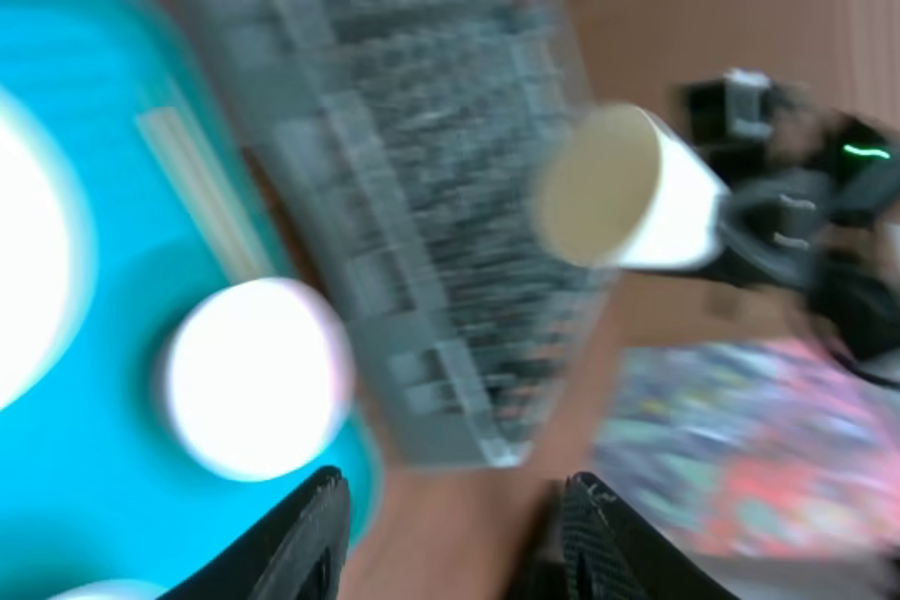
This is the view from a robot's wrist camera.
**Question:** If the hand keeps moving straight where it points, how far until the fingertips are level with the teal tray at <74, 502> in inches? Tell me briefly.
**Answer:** Close to 5.3 in.

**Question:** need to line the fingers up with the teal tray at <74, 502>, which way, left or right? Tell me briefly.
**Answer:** The teal tray at <74, 502>? left.

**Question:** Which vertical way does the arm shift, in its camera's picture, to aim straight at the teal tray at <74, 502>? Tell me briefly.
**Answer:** The gripper should go down.

